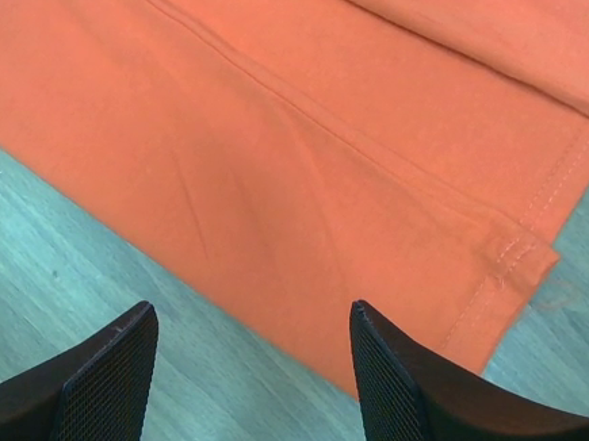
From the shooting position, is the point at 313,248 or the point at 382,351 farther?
the point at 313,248

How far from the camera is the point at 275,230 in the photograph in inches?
9.79

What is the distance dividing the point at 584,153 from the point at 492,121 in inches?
1.73

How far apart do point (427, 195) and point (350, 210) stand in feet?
0.12

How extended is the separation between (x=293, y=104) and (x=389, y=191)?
0.06 m

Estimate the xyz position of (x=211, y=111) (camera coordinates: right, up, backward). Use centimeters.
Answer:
(-3.9, 5.1, -25.3)

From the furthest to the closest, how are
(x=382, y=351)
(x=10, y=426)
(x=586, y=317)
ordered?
(x=586, y=317)
(x=382, y=351)
(x=10, y=426)

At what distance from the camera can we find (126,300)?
24.9cm

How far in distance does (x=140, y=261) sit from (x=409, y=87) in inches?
5.94

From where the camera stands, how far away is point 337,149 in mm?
251

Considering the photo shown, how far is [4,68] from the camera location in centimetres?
25.5

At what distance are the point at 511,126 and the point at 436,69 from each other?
4.3 cm

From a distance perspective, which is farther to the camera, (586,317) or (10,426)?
(586,317)

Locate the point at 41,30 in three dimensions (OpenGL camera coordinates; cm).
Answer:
(-12.4, 9.3, -25.6)

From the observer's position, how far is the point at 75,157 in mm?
252

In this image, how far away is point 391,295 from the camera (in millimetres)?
246

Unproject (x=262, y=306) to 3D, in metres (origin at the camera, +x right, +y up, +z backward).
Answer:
(-0.015, -0.040, -0.246)

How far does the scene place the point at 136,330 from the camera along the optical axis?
123mm

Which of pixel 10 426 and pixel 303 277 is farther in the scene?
pixel 303 277

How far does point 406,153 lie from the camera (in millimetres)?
250

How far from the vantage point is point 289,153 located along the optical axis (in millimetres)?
251

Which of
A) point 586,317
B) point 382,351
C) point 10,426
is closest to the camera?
point 10,426

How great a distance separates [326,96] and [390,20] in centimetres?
4.7
